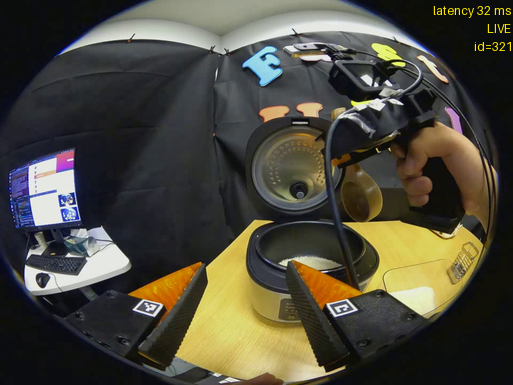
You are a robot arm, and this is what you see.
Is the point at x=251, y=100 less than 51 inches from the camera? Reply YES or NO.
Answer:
YES
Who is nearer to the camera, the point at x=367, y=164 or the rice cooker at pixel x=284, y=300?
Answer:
The rice cooker at pixel x=284, y=300
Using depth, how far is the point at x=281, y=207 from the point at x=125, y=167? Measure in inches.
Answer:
29.2 inches
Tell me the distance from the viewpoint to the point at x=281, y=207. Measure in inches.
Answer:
13.6 inches
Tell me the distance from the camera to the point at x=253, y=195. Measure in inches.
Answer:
13.7 inches
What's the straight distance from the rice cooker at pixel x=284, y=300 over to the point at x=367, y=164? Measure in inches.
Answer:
25.4 inches
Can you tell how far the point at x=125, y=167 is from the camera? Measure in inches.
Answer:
24.2 inches
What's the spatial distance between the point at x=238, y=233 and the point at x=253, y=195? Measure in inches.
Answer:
26.1 inches
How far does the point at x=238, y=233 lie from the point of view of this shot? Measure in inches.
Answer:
37.4 inches
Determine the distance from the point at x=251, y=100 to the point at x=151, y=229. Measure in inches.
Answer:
36.3 inches
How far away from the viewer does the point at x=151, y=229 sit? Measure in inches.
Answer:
28.6 inches
